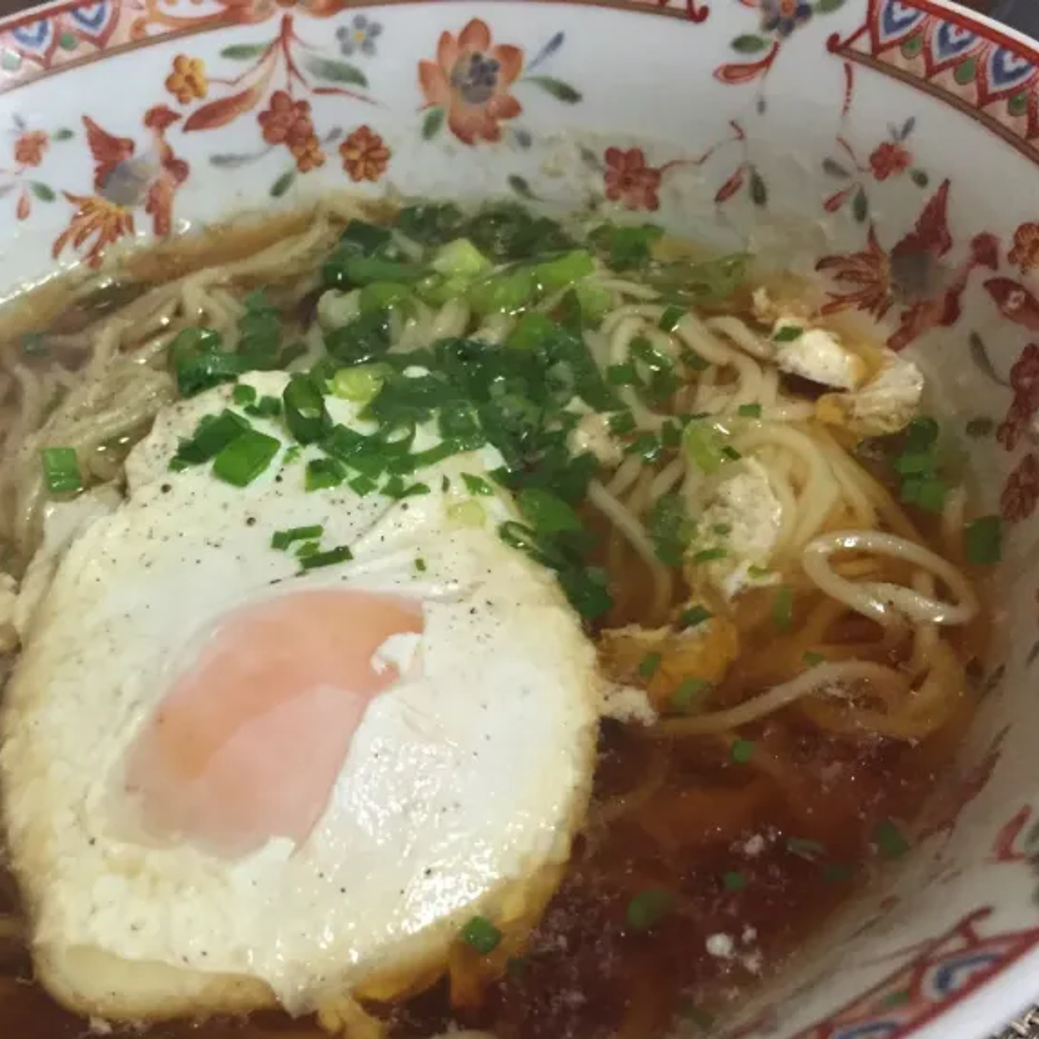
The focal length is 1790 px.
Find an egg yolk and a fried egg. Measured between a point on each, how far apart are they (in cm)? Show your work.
Egg yolk: pixel (264, 718), depth ≈ 22.9 cm
Fried egg: pixel (287, 727), depth ≈ 22.8 cm
Difference across the image ≈ 0.3 cm
Depth difference = 22.9 - 22.8 = 0.1 cm
Distance = √(difference across the image² + depth difference²) = √(0.3² + 0.1²) = 0.3 cm
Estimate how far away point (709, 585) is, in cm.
25.6
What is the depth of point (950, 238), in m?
0.25
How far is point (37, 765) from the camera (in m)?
0.24
